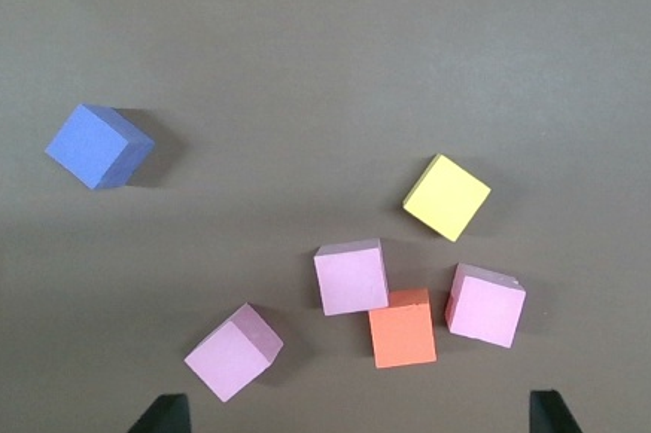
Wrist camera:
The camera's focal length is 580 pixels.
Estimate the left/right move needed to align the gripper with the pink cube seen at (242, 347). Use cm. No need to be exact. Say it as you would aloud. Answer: fourteen centimetres left
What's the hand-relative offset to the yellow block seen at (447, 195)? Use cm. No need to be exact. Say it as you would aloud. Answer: six centimetres right / one centimetre up / thirty-nine centimetres forward
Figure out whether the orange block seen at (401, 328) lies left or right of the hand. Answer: right
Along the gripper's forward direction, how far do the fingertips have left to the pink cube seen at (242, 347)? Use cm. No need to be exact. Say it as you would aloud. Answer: thirty-nine centimetres
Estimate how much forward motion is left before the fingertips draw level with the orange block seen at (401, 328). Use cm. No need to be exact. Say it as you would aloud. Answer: thirty-eight centimetres
